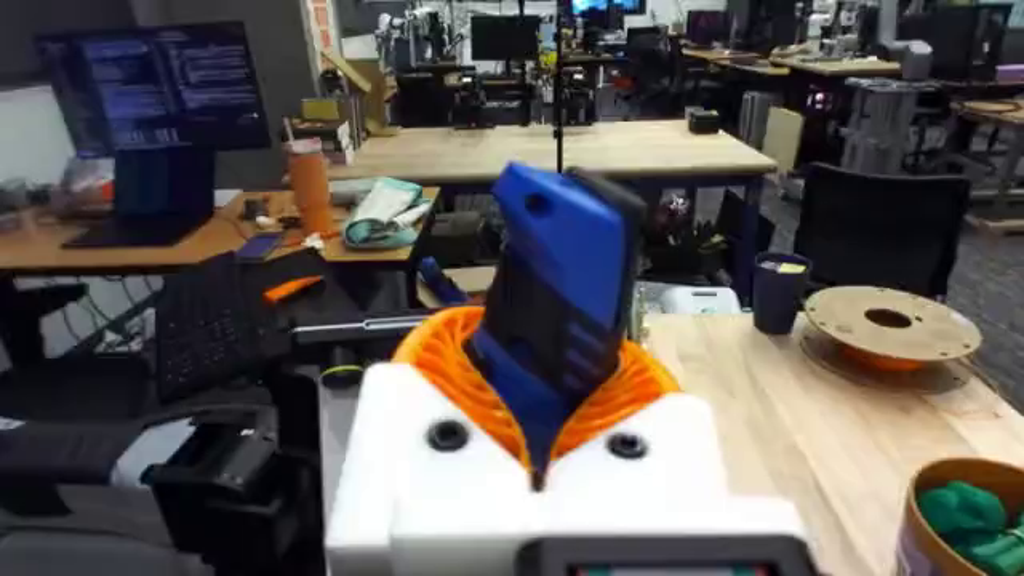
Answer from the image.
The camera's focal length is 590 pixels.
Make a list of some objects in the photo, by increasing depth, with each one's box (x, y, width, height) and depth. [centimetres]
- green cloth: [917, 482, 107, 94], 43.3 cm
- cardboard spool: [805, 286, 176, 87], 75.4 cm
- dark blue cup: [752, 253, 59, 81], 83.1 cm
- black keyboard: [155, 253, 125, 149], 90.4 cm
- orange tumbler: [286, 139, 50, 96], 156.4 cm
- black office chair: [794, 163, 176, 136], 169.1 cm
- computer monitor: [37, 22, 233, 226], 187.6 cm
- computer monitor: [898, 3, 115, 79], 352.3 cm
- computer monitor: [470, 16, 71, 45], 500.7 cm
- black office chair: [624, 26, 51, 91], 601.1 cm
- computer monitor: [685, 10, 45, 36], 606.1 cm

